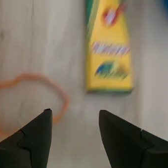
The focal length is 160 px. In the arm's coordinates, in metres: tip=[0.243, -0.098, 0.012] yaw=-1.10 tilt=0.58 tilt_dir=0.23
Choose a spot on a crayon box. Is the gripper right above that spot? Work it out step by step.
Crayon box: at (109, 49)
Going straight down, the gripper lands at: (69, 119)
Offset right in the image ≈ 0.031 m
Offset up in the image ≈ 0.057 m
Image right, in the arm's axes = (cos(yaw), sin(yaw)) = (cos(-1.10), sin(-1.10)) = (0.454, -0.891)
Image up, in the arm's axes = (-sin(yaw), cos(yaw)) = (0.891, 0.454)
Move = offset right × image right + offset up × image up = 0.031 × (0.454, -0.891) + 0.057 × (0.891, 0.454) = (0.065, -0.002) m
New position = tip + move = (0.243, -0.098) + (0.065, -0.002) = (0.308, -0.100) m
Distance to move = √(0.065² + (-0.002)²) = 0.065 m
Lined up (within 0.02 m)? 0.065 ≥ 0.02, so no
